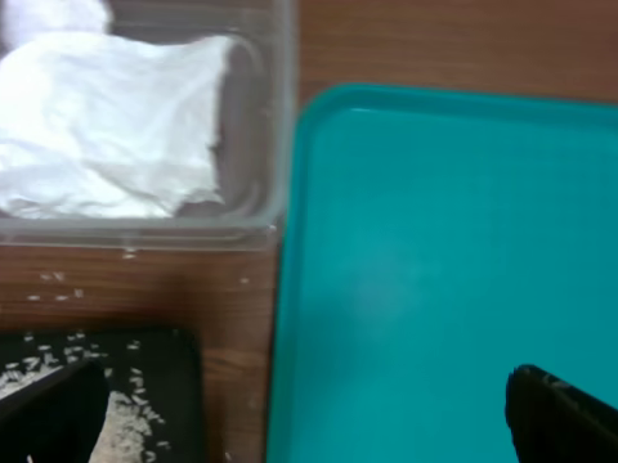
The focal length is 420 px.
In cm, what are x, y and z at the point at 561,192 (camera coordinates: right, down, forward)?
(20.0, -3.1, 32.8)

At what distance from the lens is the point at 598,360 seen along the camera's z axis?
1.026 feet

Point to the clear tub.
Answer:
(276, 154)

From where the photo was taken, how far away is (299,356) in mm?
304

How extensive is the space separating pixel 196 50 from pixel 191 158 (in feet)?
0.246

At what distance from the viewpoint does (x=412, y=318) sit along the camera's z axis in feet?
1.020

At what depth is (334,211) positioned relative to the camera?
31.8 cm

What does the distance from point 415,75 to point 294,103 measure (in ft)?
0.332

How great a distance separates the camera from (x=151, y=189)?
0.861 ft

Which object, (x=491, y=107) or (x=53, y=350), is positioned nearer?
(x=53, y=350)

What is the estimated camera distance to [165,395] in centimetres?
29.6

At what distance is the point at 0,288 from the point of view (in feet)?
0.997

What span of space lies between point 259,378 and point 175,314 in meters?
0.077

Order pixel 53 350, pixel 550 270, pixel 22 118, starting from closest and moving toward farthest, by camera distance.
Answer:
pixel 22 118 < pixel 53 350 < pixel 550 270

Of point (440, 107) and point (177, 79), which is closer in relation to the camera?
point (177, 79)

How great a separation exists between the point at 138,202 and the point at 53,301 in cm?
10.8

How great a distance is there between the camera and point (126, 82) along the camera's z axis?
265 millimetres

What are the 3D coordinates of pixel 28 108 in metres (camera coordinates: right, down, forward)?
(-0.173, -0.076, 0.257)
